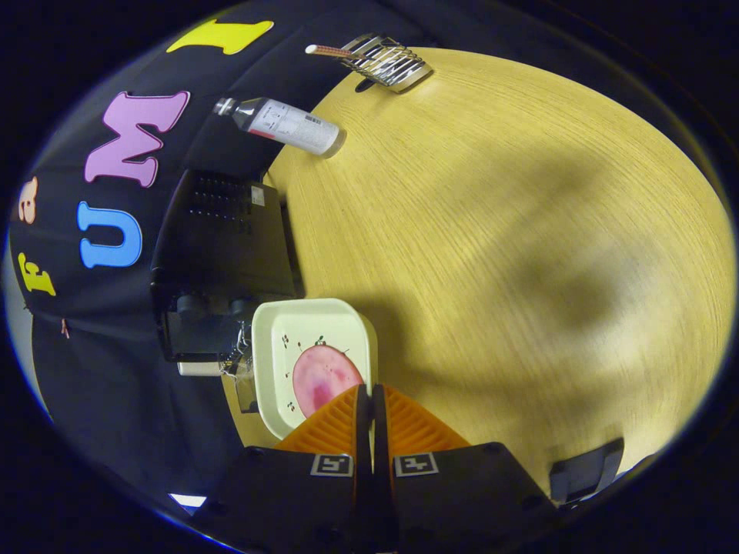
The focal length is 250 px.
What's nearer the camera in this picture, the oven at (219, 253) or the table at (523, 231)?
Should be the table.

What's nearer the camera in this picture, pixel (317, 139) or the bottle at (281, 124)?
Should be the bottle at (281, 124).

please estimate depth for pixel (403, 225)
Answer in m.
0.219 meters or so.

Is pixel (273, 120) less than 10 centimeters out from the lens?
No

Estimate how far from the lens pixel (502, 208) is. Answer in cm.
Looks like 15.2 centimeters.

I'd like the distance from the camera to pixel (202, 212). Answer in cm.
Looks like 26.8 centimeters.

